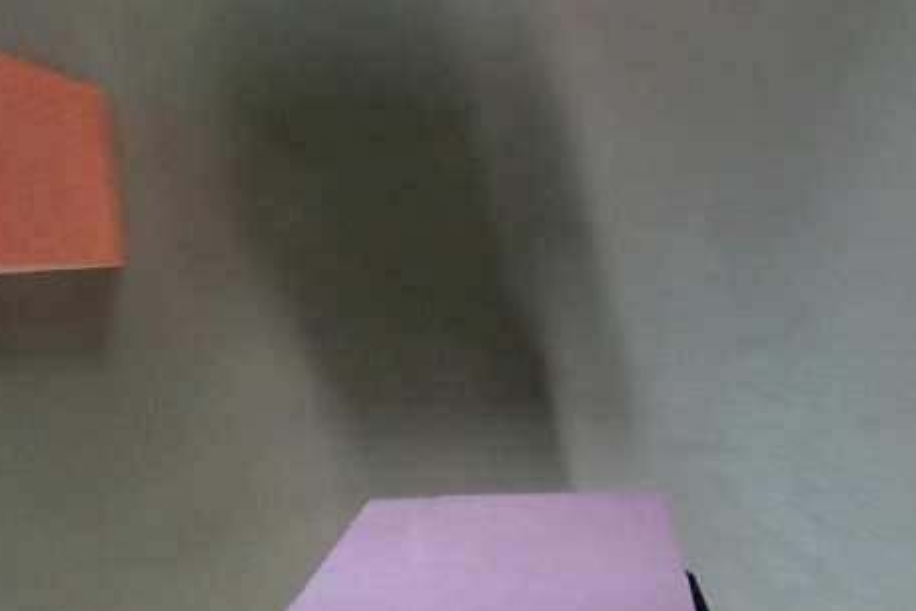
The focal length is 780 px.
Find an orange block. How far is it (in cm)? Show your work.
Location: (16, 136)
Edges: (22, 62), (22, 270)
Apparent size = 270 - 62 = 208 px
True size ≈ 6.0 cm
Distance = focal length * true size / apparent size = 780 * 6.0 / 208 = 22.5 cm
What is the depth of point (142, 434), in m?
0.265
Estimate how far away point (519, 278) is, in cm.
25.5
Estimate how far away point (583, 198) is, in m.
0.252
